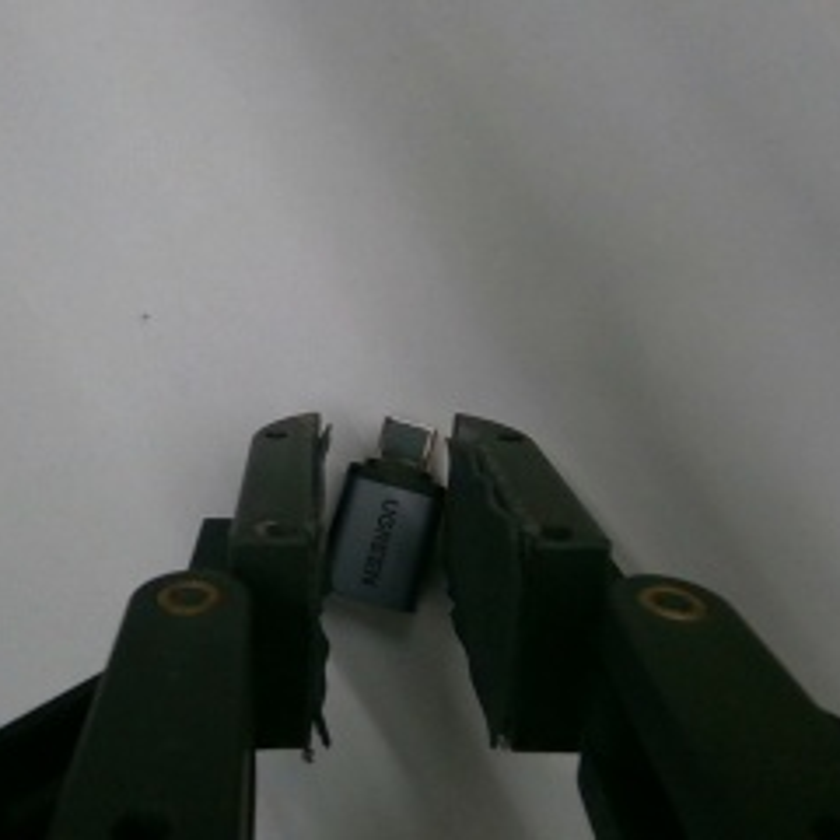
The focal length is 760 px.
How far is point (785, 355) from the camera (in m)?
0.117
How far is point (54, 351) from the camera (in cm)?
12.2
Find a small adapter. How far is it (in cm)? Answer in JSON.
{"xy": [386, 516], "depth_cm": 10.2}
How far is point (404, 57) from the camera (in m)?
0.132
